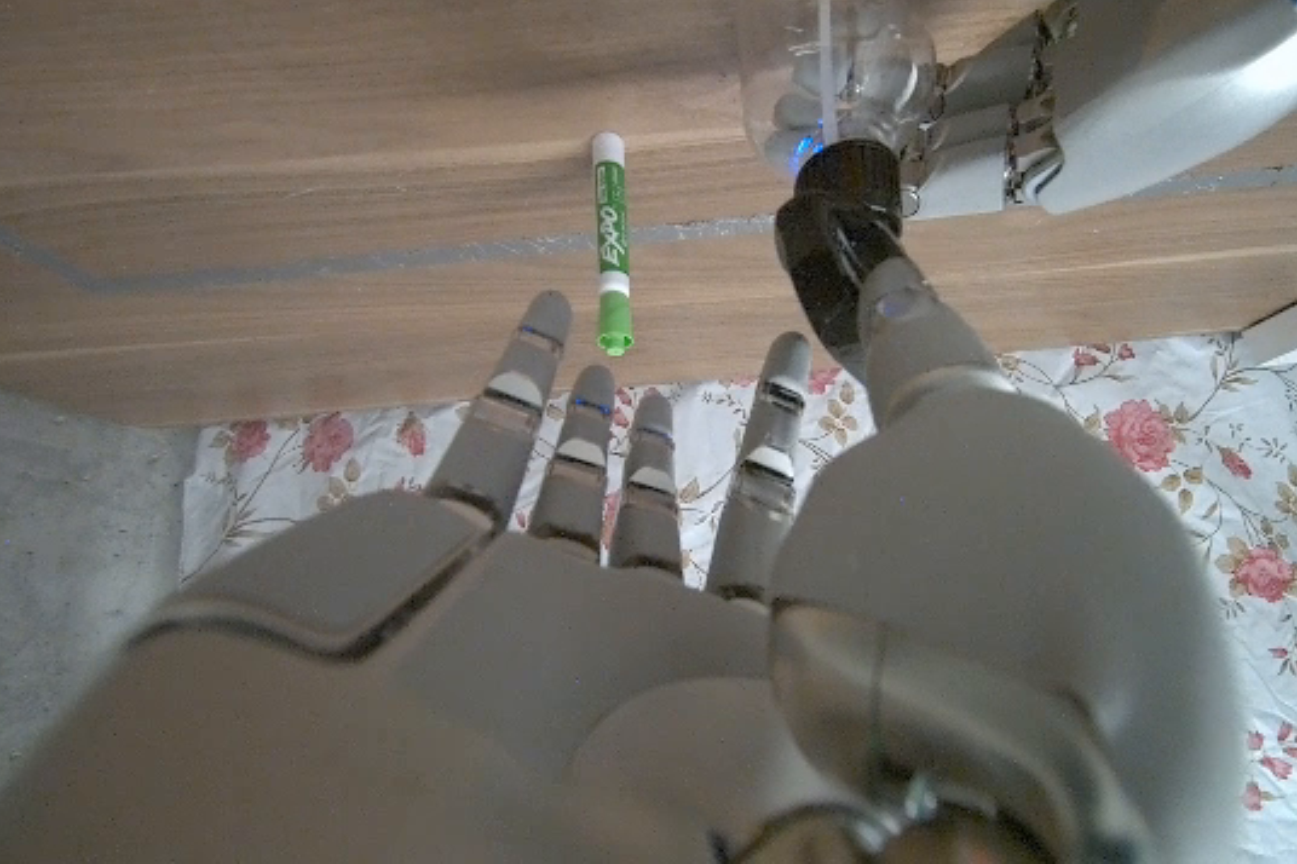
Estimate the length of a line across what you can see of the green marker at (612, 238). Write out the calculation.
Actual size ≈ 12.2 cm
Endpoints: (611, 134), (614, 356)
Size in the image = sqrt((614 - 611)^2 + (356 - 134)^2) = 222 px
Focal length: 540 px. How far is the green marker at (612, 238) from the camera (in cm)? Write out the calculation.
Depth = focal length * actual size / size in the image = 540 * 12.2 / 222 = 29.7 cm
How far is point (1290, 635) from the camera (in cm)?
57.8
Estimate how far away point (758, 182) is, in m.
0.348
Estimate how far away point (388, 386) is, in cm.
56.6
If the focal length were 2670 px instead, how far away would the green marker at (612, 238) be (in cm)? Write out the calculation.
Depth = focal length * actual size / size in the image = 2670 * 12.2 / 222 = 146.7 cm
